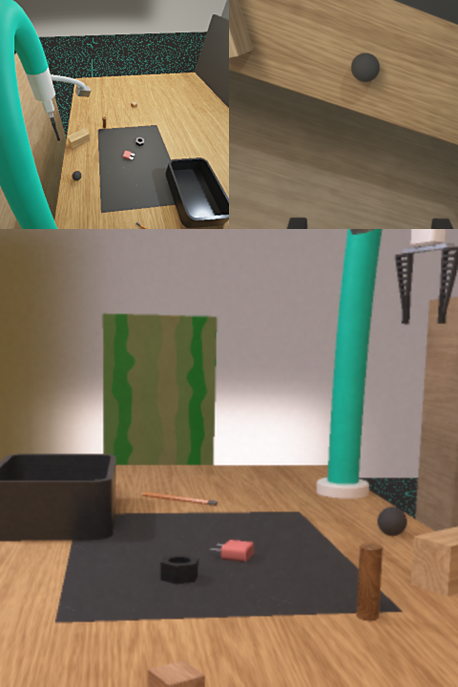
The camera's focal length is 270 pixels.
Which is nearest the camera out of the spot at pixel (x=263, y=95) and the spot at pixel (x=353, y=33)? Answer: spot at pixel (x=353, y=33)
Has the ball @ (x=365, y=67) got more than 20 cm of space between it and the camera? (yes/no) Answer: Yes
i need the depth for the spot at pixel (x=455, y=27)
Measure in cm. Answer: 37.2
